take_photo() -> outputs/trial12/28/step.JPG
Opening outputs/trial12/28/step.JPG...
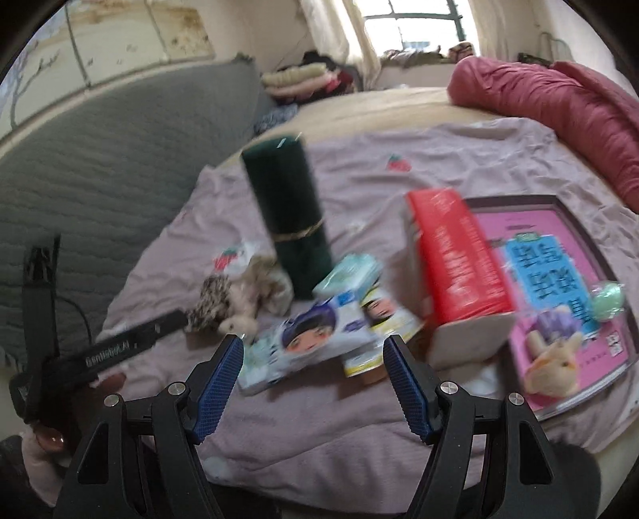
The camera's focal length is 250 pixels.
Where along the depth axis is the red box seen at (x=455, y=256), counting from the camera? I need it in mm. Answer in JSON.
{"estimate_mm": 185}
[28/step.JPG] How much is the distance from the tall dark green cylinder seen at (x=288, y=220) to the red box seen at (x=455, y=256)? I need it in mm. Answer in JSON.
{"estimate_mm": 166}
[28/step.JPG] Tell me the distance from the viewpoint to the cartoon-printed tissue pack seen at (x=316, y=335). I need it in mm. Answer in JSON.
{"estimate_mm": 209}
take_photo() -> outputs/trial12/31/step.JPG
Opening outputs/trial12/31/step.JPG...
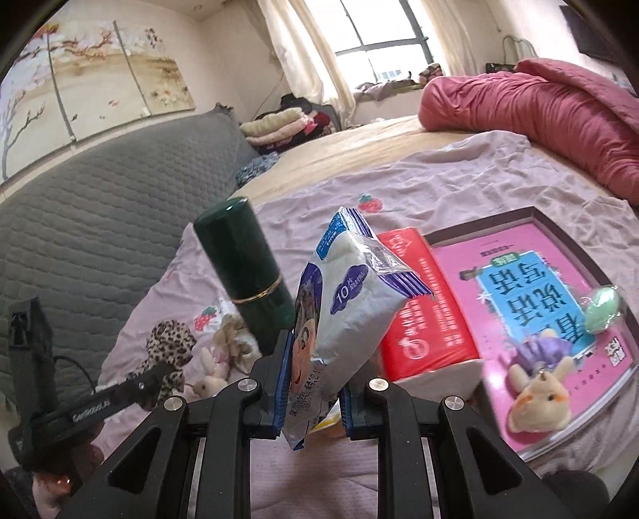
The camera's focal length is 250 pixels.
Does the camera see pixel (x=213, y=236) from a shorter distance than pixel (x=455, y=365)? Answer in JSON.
{"estimate": false}
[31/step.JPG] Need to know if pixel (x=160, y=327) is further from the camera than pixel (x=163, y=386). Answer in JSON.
{"estimate": true}
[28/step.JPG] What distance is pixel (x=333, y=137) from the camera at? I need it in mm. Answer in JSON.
{"estimate_mm": 727}
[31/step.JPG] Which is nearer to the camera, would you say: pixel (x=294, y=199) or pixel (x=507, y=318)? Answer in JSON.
{"estimate": "pixel (x=507, y=318)"}
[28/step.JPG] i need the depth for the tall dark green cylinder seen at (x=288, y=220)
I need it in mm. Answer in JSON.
{"estimate_mm": 250}
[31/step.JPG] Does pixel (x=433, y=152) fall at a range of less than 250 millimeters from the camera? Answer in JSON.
{"estimate": false}
